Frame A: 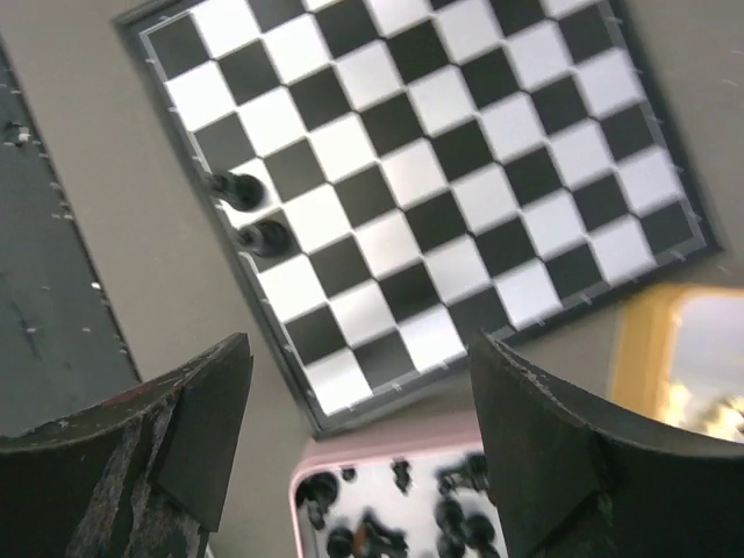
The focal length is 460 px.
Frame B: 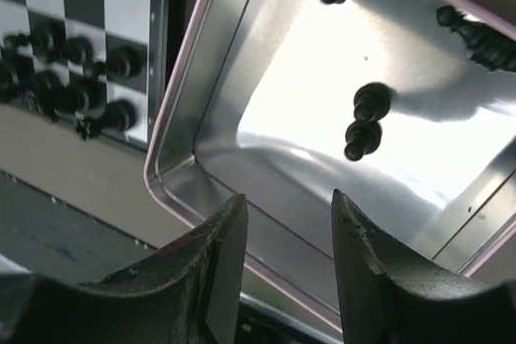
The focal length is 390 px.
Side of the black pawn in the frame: left.
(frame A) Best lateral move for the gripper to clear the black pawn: right.
